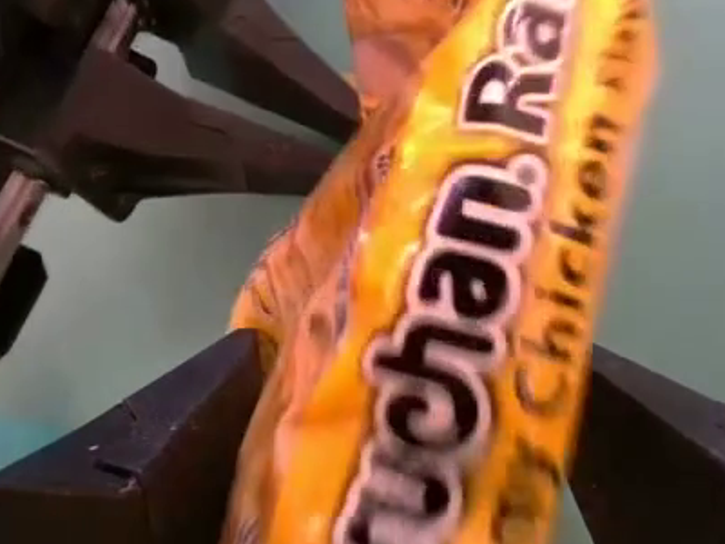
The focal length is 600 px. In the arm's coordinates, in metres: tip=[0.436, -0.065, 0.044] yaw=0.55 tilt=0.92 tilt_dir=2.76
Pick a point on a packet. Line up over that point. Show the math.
Packet: pixel (470, 263)
Spot straight below the gripper: (507, 388)
Offset right in the picture ≈ 0.030 m (measured in the arm's xy plane; from this camera angle, the point appears left of the landing spot)
Offset up in the picture ≈ 0.004 m
Picture right, in the arm's axes = (cos(yaw), sin(yaw)) = (cos(0.55), sin(0.55)) = (0.853, 0.523)
Picture up, in the arm's axes = (-sin(yaw), cos(yaw)) = (-0.523, 0.853)
Move = offset right × picture right + offset up × picture up = 0.030 × (0.853, 0.523) + 0.004 × (-0.523, 0.853) = (0.023, 0.019) m
Target = tip + move = (0.436, -0.065) + (0.023, 0.019) = (0.459, -0.046) m
Distance to move = √(0.023² + 0.019²) = 0.030 m
Lined up already (within 0.02 m)? 0.030 ≥ 0.02, so no
